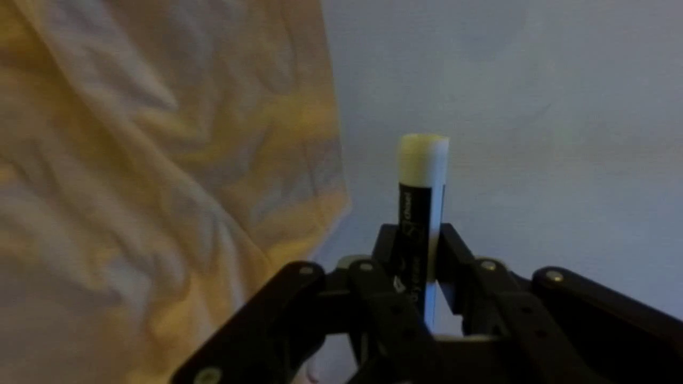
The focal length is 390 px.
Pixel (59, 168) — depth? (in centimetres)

22.4 cm.

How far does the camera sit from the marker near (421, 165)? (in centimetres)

14.7 cm.

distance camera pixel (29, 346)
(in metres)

0.260 m.

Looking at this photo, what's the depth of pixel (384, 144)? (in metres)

0.240 m.

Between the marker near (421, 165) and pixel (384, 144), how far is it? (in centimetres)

9.6 cm.

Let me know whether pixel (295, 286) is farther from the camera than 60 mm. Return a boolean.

True

